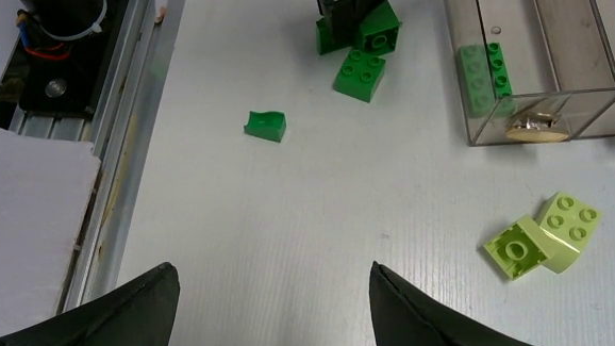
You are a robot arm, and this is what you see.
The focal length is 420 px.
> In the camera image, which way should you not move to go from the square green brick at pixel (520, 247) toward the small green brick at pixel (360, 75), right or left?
Right
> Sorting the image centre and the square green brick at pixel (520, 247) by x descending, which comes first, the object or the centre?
The object
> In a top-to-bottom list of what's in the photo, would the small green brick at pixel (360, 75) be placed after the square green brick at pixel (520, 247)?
No
